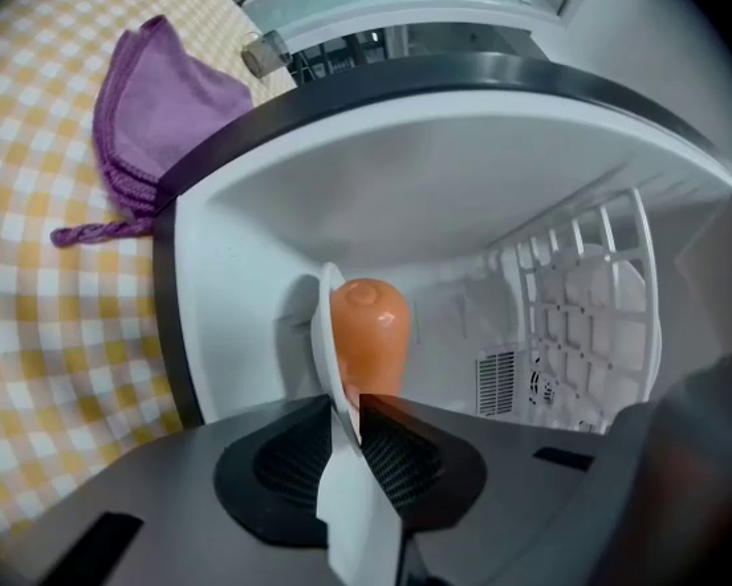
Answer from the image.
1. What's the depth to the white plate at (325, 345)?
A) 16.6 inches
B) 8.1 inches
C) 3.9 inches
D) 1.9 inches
C
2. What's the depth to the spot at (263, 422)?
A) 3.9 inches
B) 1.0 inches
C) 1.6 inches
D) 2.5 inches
D
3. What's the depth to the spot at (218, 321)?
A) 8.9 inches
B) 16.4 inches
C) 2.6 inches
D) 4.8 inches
C
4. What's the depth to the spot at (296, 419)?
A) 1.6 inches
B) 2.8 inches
B
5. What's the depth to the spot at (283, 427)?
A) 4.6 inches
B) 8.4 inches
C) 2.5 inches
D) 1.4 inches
C
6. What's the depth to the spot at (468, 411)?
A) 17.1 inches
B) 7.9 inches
B
